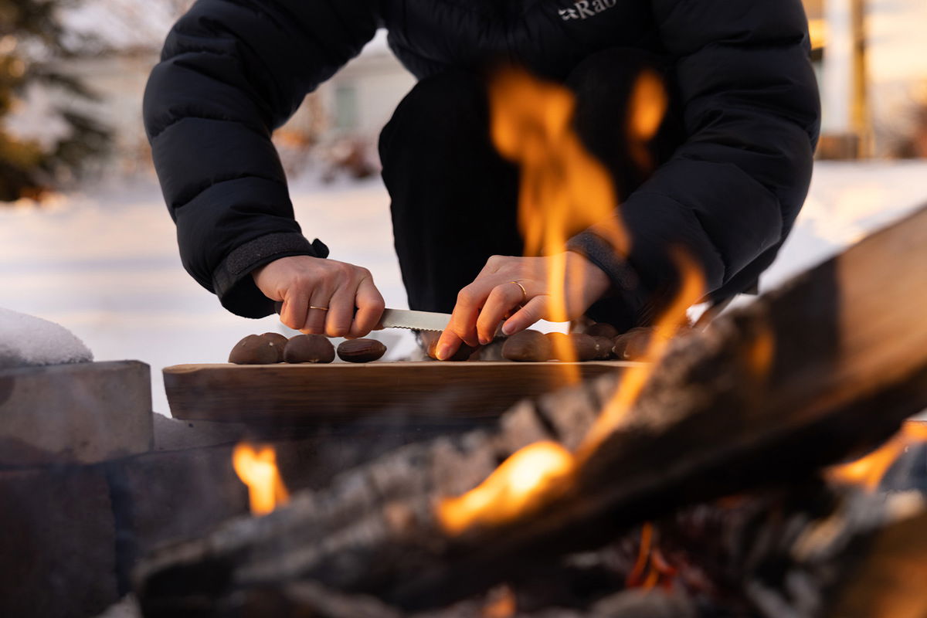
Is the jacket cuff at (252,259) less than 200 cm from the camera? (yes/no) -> yes
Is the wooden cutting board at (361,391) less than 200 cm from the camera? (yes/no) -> yes
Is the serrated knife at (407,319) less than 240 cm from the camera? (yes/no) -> yes
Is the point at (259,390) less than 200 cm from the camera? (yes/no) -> yes
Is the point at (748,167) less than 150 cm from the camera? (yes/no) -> yes
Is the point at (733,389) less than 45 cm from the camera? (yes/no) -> no
